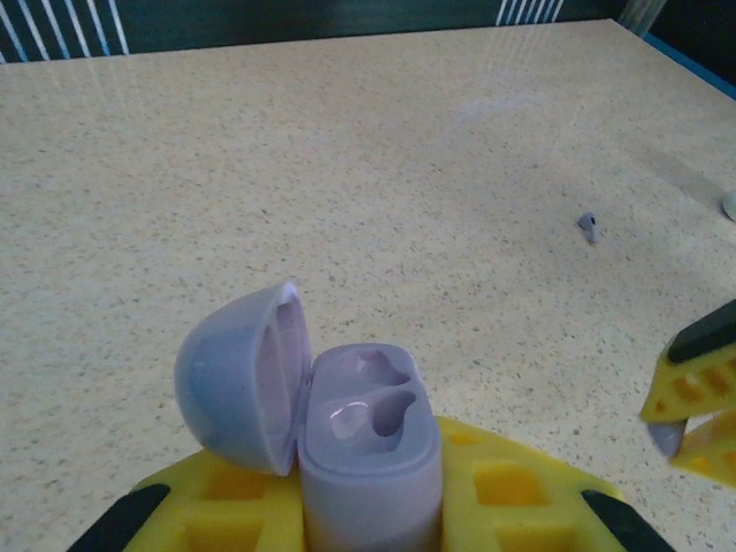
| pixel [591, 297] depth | 0.355 m. |
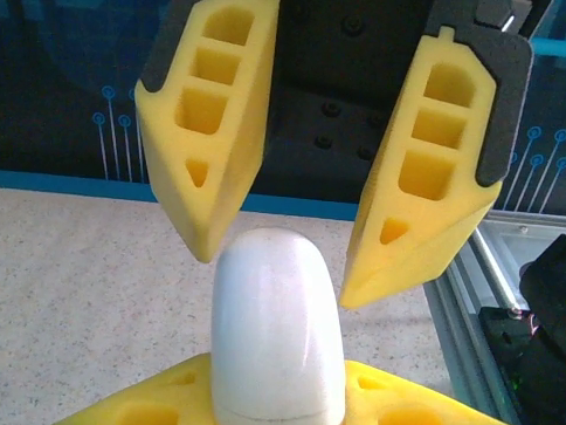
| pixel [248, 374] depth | 0.061 m. |
